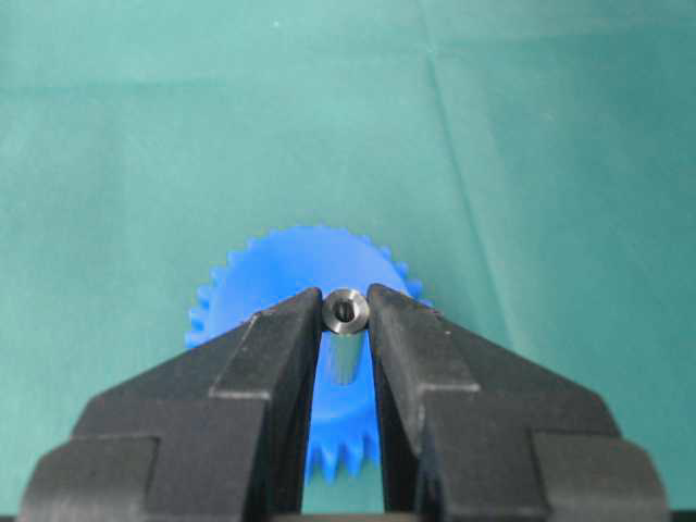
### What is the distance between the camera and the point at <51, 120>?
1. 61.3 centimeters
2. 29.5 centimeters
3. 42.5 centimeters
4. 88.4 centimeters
2

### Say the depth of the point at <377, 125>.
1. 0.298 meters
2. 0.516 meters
1

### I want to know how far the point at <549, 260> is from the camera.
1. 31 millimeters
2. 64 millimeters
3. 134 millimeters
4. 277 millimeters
4

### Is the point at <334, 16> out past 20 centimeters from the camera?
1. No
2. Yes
2

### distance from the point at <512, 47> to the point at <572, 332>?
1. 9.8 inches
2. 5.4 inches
2

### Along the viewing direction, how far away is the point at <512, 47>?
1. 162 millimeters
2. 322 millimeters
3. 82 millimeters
2

